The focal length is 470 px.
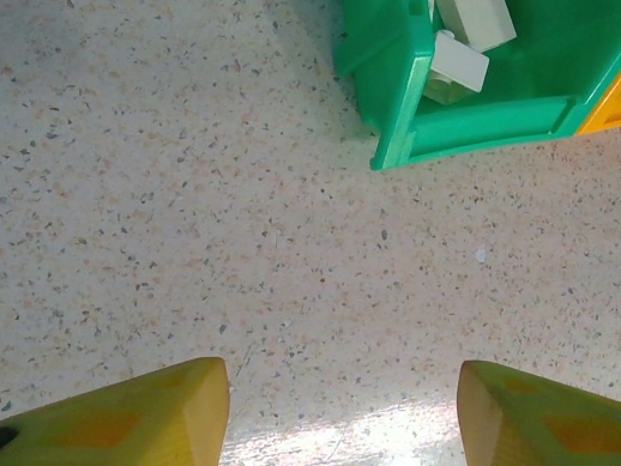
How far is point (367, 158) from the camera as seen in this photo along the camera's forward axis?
24.4 centimetres

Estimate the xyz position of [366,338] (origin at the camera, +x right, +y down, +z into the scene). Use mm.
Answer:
(30, 56, 249)

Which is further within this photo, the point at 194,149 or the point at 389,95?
the point at 194,149

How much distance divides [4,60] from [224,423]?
0.185 meters

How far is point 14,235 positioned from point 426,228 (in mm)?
196

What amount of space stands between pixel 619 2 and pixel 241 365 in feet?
0.793

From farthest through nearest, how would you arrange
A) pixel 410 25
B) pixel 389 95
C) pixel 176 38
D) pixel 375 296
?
pixel 375 296
pixel 176 38
pixel 389 95
pixel 410 25

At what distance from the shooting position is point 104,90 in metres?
0.207

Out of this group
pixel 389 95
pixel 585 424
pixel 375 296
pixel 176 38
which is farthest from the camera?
pixel 375 296

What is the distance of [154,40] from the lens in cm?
21.2

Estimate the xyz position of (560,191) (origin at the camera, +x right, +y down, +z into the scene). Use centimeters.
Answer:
(15.7, -2.6, 28.3)

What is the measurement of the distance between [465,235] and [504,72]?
9.8 cm

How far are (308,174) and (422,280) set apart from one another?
0.087 meters

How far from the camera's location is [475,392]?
8.2 centimetres

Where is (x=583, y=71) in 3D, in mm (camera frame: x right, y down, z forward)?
(136, -81, 221)

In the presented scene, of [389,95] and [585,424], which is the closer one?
[585,424]

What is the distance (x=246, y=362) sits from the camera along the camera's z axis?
9.09 inches

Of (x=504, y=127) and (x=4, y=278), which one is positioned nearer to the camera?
(x=4, y=278)

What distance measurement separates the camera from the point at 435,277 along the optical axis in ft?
0.851

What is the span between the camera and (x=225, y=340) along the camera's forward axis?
0.227 m

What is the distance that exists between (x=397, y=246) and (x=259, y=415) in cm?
11.1

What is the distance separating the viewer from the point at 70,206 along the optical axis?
20.5 cm

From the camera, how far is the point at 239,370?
230 mm
